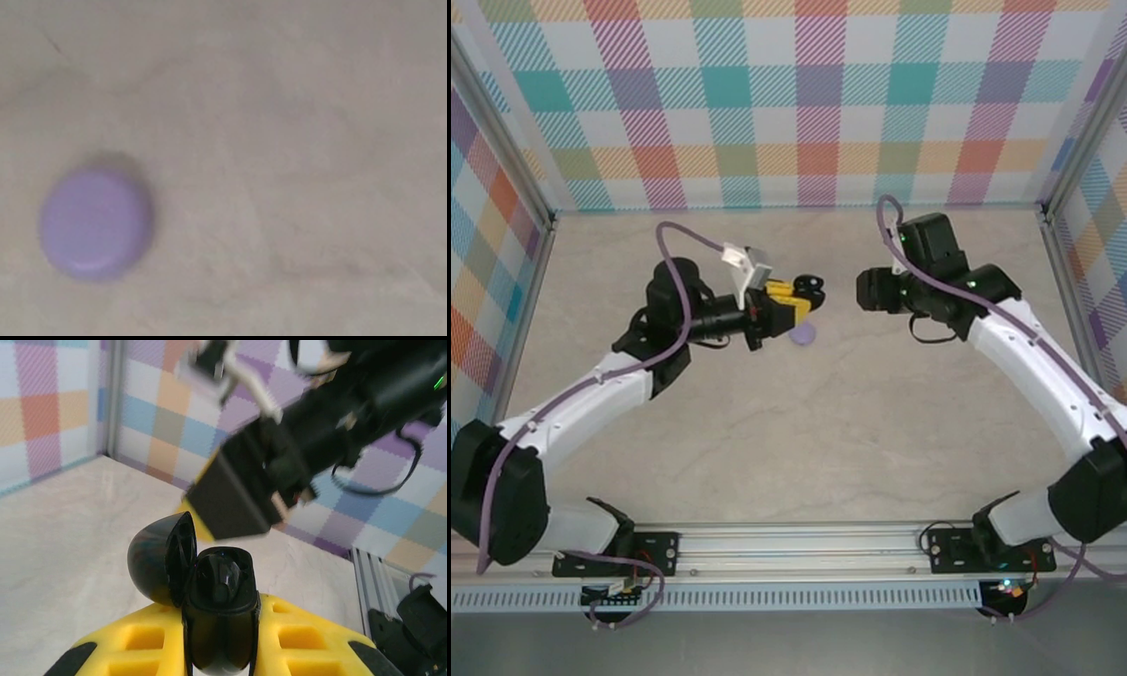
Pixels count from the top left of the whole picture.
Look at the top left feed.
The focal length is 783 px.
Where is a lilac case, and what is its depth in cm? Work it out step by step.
Pixel: (98, 223)
Endpoints: (40, 223), (151, 223)
Size in pixels = 151 - 40 = 111 px
True size ≈ 4.9 cm
Depth = focal length × true size / size in pixels = 783 × 4.9 / 111 = 34.6 cm
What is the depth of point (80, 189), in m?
0.341
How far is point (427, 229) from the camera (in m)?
0.320
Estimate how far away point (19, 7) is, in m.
0.395
